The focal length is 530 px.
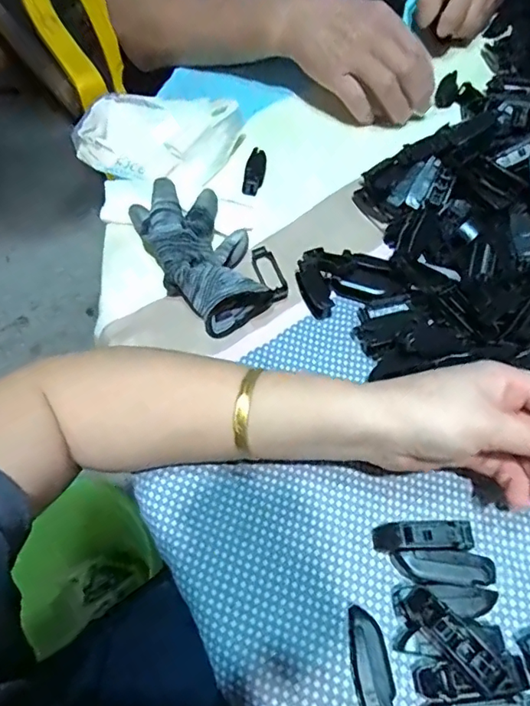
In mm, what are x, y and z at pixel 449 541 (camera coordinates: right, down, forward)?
(107, 109, 305)

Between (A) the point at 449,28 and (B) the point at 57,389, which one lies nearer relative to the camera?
(B) the point at 57,389

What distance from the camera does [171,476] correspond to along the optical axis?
1.133ft

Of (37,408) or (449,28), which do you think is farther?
(449,28)

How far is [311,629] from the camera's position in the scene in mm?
297

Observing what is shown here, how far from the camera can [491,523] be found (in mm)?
324

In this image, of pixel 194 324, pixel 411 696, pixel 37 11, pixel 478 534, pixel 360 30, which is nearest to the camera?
pixel 411 696

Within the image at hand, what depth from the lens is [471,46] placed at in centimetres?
60.3

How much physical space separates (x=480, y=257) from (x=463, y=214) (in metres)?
0.043

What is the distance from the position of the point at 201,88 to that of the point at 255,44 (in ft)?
0.245

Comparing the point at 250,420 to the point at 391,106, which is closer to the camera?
the point at 250,420

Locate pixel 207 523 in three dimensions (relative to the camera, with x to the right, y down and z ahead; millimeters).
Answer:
(-36, 107, 331)

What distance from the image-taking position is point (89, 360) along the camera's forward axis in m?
0.338

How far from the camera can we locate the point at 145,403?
324 millimetres

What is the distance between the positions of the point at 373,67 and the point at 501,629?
0.467 m

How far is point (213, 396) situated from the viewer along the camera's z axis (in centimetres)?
31.3

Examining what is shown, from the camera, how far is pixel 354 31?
1.571 feet

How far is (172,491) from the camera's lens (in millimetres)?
340

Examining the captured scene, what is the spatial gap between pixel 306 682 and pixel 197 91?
565mm

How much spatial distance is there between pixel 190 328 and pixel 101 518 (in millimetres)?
666

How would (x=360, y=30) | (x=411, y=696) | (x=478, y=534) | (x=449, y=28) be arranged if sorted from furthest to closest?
(x=449, y=28), (x=360, y=30), (x=478, y=534), (x=411, y=696)

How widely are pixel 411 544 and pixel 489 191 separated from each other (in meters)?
0.282

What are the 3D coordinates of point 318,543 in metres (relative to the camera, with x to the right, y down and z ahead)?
(0.033, 0.116, 0.320)
